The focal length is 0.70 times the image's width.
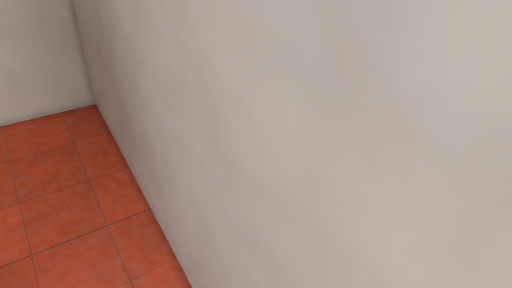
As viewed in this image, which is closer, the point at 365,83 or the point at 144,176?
the point at 365,83

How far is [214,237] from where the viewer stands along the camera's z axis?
3.249 ft

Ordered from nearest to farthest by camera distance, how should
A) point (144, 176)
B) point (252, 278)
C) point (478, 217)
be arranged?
1. point (478, 217)
2. point (252, 278)
3. point (144, 176)

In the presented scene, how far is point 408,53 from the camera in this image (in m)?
0.327

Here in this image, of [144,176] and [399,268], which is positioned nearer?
[399,268]

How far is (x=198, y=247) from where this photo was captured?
1.169 meters

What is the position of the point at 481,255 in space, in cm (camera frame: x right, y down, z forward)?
(20.5, 10.1, 32.6)

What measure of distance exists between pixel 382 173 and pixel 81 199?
1622 mm

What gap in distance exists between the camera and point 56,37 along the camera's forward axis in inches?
72.88

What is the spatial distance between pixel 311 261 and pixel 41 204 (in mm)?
1505

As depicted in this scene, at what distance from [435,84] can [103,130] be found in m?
2.014

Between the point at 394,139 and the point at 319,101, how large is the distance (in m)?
0.113

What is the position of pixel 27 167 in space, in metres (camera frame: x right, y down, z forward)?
(-1.137, 0.117, 1.787)

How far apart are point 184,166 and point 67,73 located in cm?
136.5

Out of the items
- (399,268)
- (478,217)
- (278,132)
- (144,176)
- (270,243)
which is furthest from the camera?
(144,176)

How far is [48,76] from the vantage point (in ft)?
6.402

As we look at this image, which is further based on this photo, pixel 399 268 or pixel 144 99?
pixel 144 99

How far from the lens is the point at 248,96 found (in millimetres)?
598

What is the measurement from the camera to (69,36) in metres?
1.883

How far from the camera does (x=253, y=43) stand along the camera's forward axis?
53.7 cm

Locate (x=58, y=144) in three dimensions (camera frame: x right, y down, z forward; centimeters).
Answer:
(-106.0, 0.3, 192.6)

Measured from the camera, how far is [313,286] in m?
0.605

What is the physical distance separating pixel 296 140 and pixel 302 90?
0.262 feet
